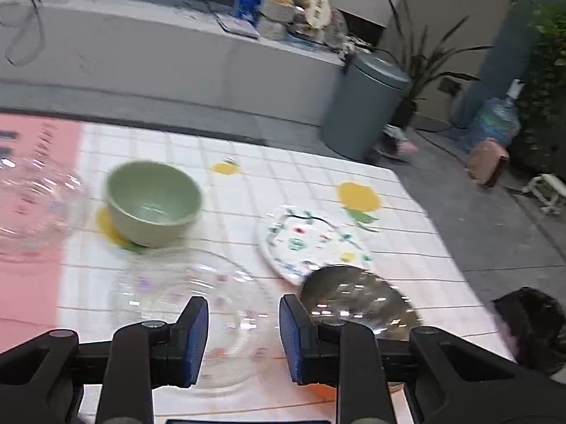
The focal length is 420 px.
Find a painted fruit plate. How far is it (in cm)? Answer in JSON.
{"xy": [301, 239], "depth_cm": 48.4}
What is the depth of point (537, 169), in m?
2.28
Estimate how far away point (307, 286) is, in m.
0.34
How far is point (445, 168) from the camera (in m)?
1.97
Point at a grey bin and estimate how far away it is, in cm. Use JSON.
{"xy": [373, 87], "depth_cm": 148.9}
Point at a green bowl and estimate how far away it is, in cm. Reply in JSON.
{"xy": [153, 201], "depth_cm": 42.7}
